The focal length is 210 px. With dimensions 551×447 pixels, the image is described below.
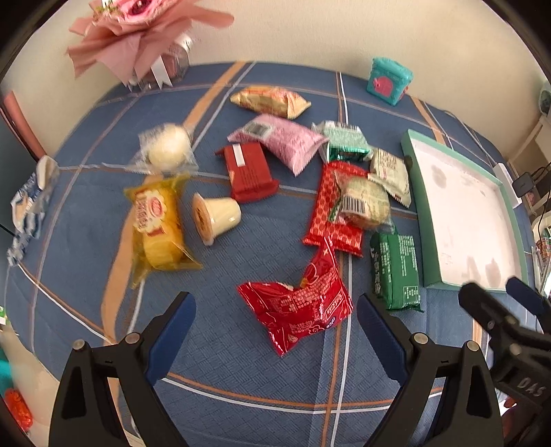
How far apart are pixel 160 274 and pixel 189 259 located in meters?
0.045

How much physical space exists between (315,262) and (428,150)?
0.955 feet

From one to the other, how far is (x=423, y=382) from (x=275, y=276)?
0.150m

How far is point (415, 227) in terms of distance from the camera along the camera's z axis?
8.28 inches

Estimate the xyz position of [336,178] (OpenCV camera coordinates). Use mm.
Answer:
(62, -58, 200)

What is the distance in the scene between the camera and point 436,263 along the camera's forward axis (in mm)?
165

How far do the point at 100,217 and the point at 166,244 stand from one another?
14.6 cm

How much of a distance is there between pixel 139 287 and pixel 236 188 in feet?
0.453

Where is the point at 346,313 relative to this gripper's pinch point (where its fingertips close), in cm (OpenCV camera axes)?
(5.8, 2.7, 2.5)

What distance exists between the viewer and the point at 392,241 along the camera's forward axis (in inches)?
6.85

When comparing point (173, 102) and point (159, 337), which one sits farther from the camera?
point (173, 102)

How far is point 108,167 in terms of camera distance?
0.233m

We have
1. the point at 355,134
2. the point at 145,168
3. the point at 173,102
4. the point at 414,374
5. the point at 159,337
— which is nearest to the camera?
the point at 414,374

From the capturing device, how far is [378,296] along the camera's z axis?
16.6 cm

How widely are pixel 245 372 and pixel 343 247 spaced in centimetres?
14.2

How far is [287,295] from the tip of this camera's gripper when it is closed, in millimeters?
9

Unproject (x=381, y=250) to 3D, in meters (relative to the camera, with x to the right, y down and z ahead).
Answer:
(0.096, 0.012, 0.173)

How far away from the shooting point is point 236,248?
0.635ft

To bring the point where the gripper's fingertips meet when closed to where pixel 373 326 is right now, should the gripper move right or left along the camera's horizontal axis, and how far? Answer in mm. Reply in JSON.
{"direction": "right", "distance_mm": 47}

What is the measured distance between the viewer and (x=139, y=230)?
14.5cm

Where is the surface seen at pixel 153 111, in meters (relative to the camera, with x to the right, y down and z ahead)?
(-0.219, -0.227, 0.288)

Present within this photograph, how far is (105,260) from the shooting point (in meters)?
0.179

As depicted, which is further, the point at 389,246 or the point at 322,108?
the point at 322,108

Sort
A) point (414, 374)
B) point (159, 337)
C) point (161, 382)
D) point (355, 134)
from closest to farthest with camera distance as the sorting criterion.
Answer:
point (414, 374) → point (159, 337) → point (161, 382) → point (355, 134)

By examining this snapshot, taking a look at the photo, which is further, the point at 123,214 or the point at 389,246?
the point at 123,214

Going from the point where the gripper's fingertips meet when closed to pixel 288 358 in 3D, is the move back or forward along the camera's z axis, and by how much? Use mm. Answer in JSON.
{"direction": "forward", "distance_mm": 25}

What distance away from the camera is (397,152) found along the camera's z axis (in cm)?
25.6
